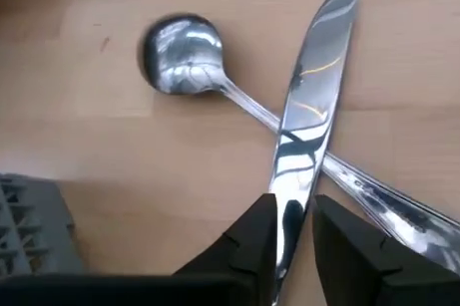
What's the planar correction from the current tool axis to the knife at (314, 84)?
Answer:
9 millimetres right, then 35 millimetres up
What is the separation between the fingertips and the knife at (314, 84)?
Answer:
52 millimetres
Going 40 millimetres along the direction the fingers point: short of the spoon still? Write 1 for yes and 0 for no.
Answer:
1
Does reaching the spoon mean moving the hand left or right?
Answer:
left
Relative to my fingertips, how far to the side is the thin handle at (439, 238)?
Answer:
50 millimetres right
